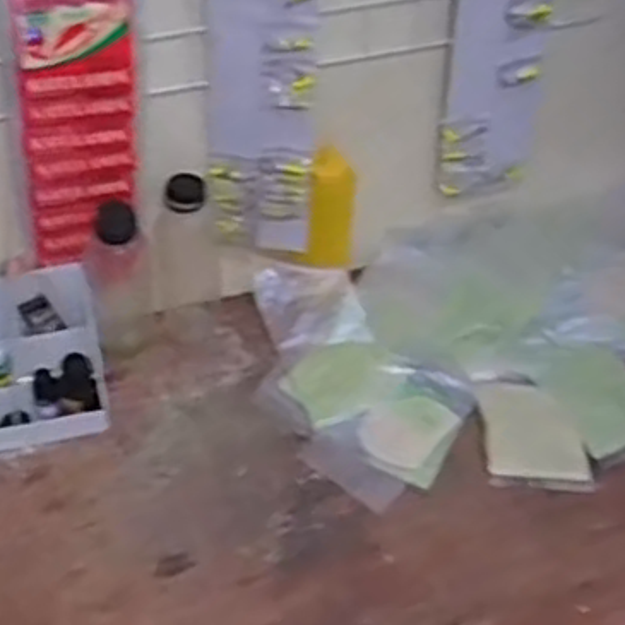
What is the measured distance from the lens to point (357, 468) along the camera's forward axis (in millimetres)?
1011

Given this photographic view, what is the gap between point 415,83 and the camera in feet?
3.44

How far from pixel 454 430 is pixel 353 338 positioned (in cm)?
14.0

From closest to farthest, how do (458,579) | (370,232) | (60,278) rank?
(458,579)
(60,278)
(370,232)

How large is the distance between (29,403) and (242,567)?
264 mm

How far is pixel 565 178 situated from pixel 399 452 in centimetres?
42.0

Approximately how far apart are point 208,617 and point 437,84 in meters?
0.56

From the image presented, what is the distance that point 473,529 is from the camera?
3.221ft

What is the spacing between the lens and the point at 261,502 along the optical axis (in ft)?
3.23

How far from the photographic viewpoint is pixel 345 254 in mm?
1149

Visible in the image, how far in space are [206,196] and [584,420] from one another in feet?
1.43

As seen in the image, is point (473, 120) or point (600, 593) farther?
point (473, 120)

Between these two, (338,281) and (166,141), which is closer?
(166,141)

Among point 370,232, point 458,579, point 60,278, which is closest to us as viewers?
point 458,579

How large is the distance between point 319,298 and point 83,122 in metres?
0.33

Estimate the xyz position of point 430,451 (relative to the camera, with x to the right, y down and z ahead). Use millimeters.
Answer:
(112, 132, 1020)

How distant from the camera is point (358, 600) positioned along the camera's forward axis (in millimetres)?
911

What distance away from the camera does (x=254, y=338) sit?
1115 mm

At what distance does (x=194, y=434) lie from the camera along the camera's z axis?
1039 mm

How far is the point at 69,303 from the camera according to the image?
1050 millimetres

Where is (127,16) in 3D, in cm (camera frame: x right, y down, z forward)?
(-15.7, -25.1, 86.2)

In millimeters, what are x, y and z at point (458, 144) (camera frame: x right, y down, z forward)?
(156, -181, 1123)
